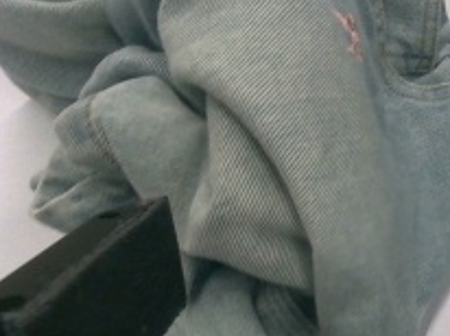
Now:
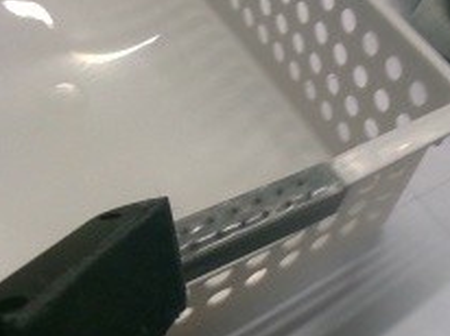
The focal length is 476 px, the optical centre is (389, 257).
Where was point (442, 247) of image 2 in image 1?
out of view
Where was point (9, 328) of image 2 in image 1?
on the gripper
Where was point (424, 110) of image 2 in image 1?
out of view
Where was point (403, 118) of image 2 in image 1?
out of view
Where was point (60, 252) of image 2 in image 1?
on the gripper
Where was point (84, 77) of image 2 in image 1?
out of view
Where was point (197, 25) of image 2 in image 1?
out of view
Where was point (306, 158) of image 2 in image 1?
out of view
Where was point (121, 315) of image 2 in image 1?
on the gripper
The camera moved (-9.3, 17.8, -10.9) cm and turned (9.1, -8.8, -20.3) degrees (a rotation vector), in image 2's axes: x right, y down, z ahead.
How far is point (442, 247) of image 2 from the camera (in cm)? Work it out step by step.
Match in image 1: out of view, so can't triangulate
Depth by eye ≈ 23.2 cm
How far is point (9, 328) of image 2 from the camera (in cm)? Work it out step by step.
Match in image 1: it moves with the camera, so can't triangulate
Depth by eye ≈ 5.1 cm
